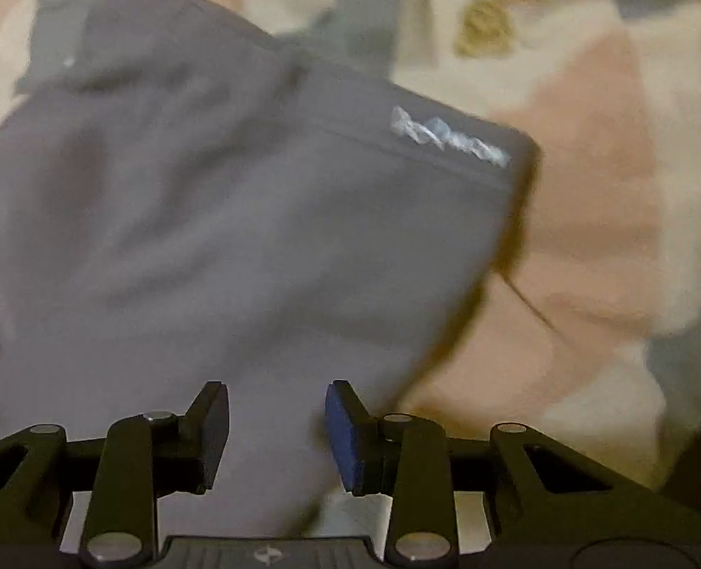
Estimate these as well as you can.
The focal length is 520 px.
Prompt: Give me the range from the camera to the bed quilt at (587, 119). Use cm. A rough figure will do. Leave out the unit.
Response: 20

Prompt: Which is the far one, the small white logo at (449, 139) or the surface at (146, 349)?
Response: surface at (146, 349)

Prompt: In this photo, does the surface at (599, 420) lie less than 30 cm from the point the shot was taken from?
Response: Yes

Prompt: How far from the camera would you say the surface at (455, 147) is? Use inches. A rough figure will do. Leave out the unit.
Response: 8

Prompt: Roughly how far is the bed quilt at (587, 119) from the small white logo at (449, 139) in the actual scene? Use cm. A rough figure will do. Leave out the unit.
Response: 6

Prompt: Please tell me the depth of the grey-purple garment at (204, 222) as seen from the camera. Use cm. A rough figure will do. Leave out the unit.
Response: 23

